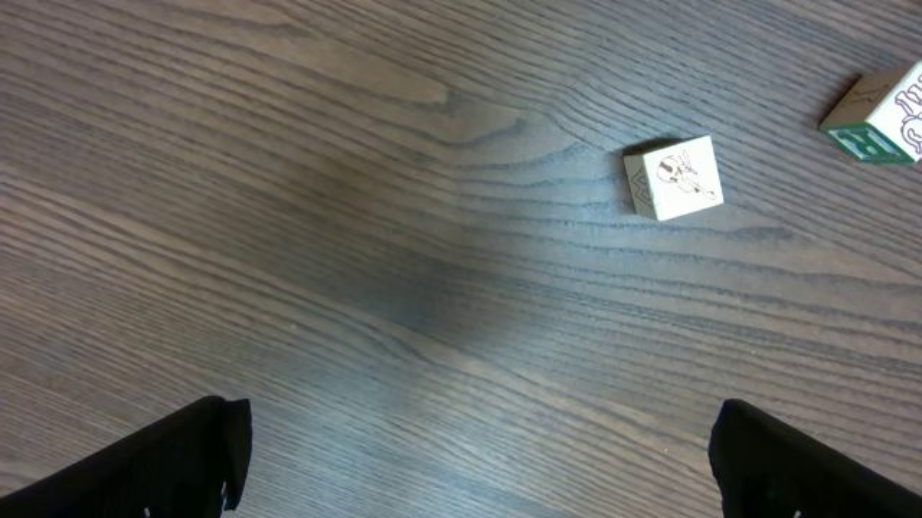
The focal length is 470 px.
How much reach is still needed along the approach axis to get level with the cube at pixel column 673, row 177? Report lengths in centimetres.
12.7cm
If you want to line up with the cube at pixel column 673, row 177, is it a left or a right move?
right
